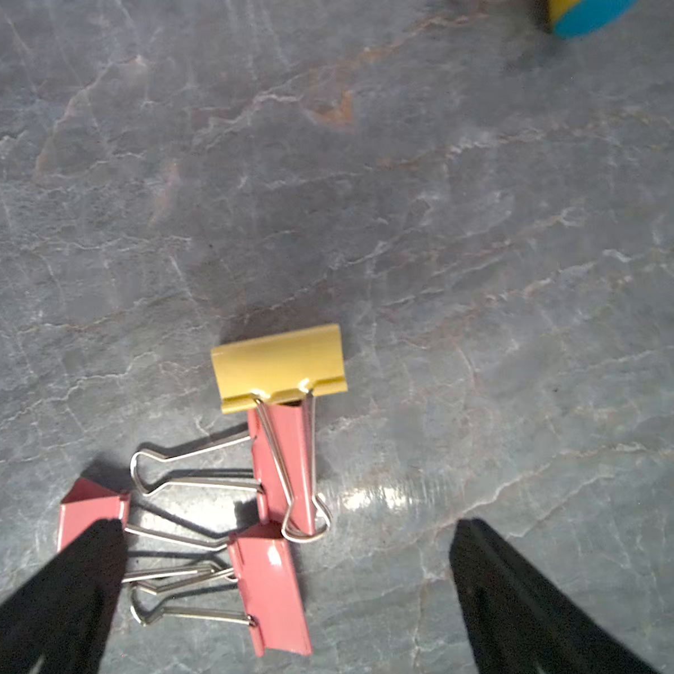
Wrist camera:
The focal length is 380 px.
how much distance between gripper fingers and the small pink binder clip seen at (x=272, y=615)
(in meters) -> 0.090
